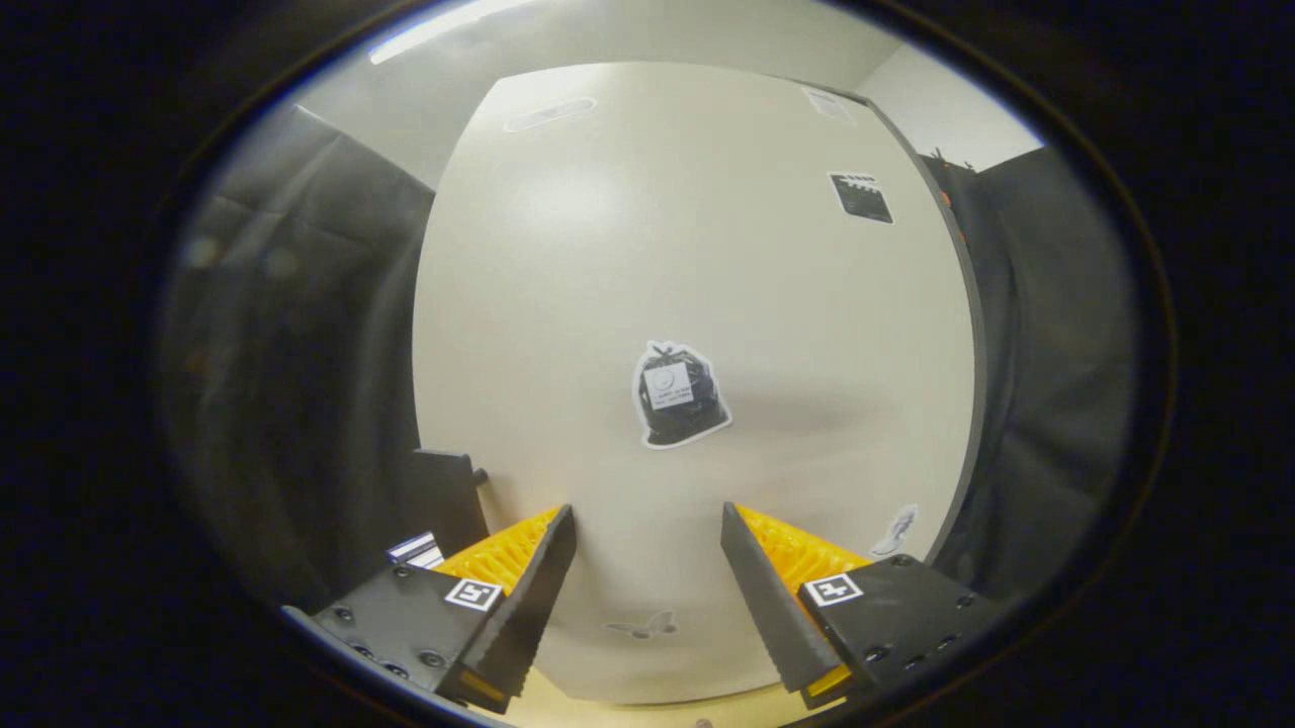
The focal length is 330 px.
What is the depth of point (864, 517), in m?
0.139
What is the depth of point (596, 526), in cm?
14.5
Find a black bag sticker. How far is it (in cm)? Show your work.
Pixel: (676, 387)
Endpoints: (636, 403), (714, 375)
Apparent size = √((714 − 636)² + (403 − 375)²) = 83 px
True size ≈ 3.7 cm
Distance from the camera = focal length × true size / apparent size = 330 × 3.7 / 83 = 14.7 cm
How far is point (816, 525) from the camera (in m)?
0.140
